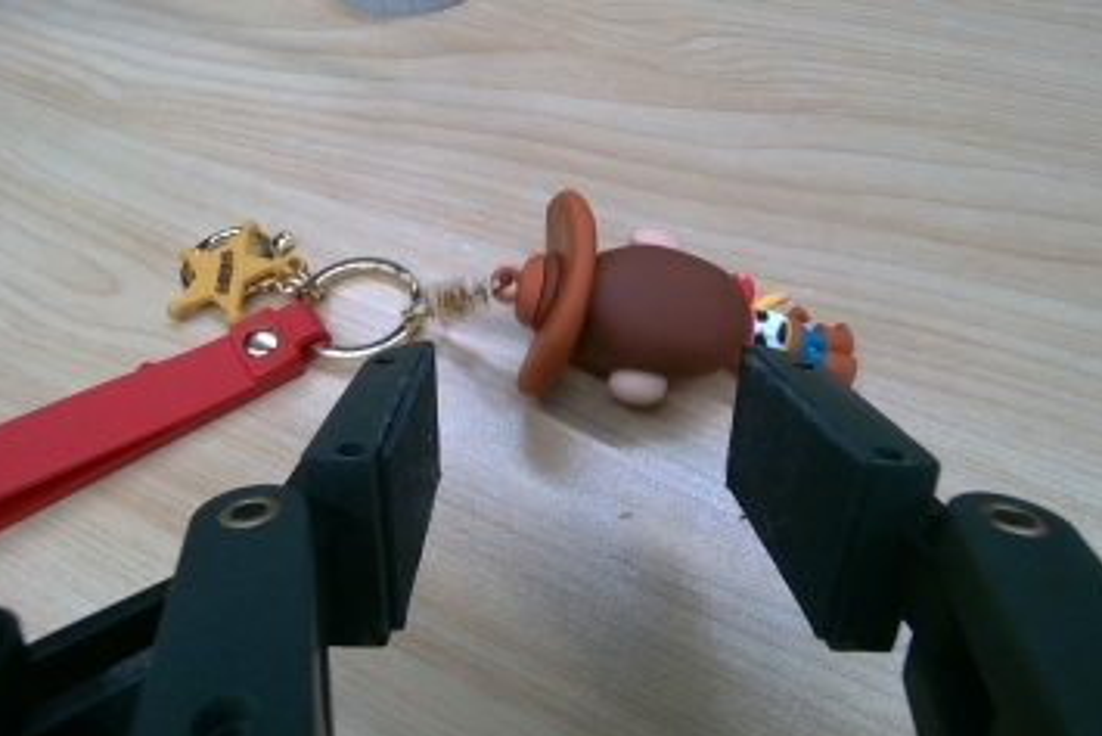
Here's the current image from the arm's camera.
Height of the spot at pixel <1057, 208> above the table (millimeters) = 0
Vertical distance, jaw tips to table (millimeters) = 24
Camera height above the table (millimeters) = 123
